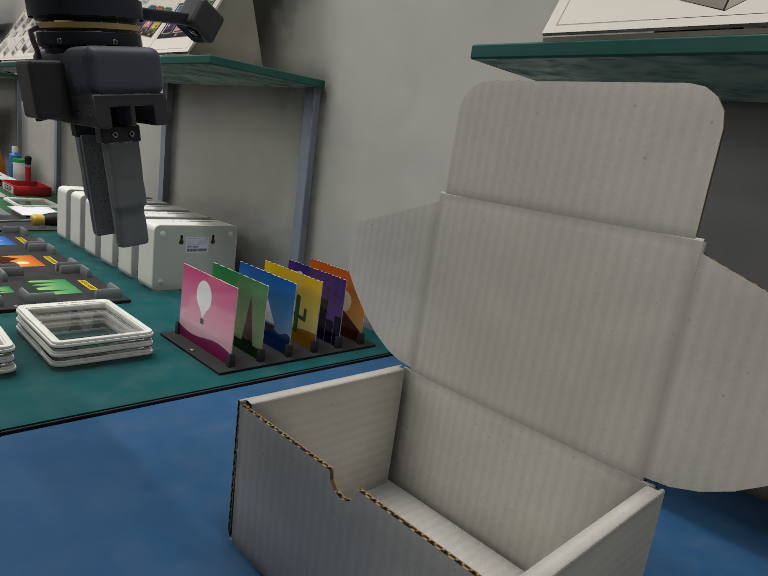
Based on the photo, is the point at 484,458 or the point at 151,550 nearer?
the point at 151,550

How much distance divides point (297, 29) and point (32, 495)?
82.1 centimetres

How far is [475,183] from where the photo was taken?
417mm

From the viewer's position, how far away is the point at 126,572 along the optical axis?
35.8 cm

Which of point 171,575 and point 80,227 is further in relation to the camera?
point 80,227

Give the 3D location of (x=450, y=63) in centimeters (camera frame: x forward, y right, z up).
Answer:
(77.4, 8.6, 29.1)

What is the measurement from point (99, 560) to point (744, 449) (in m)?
0.37

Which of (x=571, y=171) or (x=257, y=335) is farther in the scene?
(x=257, y=335)

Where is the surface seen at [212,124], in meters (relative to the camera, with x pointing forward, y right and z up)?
(1.210, -0.347, 0.331)

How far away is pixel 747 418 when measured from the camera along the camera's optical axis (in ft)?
0.99

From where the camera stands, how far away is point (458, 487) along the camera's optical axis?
1.439 feet

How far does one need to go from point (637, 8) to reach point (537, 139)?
0.13 m

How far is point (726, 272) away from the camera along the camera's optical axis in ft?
1.01

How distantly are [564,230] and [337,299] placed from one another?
0.46 m

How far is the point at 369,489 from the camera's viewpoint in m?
0.47

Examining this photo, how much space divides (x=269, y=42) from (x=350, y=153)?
301mm

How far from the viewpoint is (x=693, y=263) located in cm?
31.8

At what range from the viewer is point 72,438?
49.6 centimetres

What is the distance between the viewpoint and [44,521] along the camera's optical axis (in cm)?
39.2

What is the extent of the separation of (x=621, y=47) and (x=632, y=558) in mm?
326

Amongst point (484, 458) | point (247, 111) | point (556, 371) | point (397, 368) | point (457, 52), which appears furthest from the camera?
point (247, 111)

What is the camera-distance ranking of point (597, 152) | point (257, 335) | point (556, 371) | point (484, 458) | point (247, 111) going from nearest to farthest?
1. point (597, 152)
2. point (556, 371)
3. point (484, 458)
4. point (257, 335)
5. point (247, 111)

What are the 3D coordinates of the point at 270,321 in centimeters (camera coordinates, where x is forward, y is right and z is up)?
(76.0, -14.4, -4.3)
